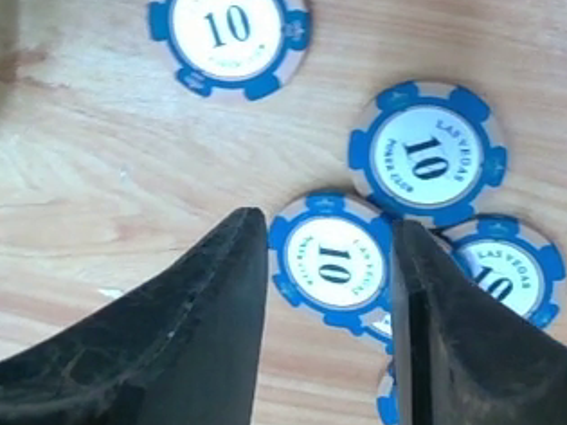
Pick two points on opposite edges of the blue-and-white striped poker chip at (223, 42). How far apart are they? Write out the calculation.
True span ≈ 3.7 cm
Edge pixels: (168, 51), (310, 29)
Span in the image = √((310 - 168)² + (51 - 29)²) = 144 px
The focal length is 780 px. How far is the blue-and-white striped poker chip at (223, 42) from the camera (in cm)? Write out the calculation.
Depth = focal length · true span / span in the image = 780 · 3.7 / 144 = 20.0 cm
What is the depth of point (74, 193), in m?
0.21
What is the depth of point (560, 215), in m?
0.20
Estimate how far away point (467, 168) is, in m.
0.19
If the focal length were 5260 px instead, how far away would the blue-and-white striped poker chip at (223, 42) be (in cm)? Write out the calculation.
Depth = focal length · true span / span in the image = 5260 · 3.7 / 144 = 135.2 cm
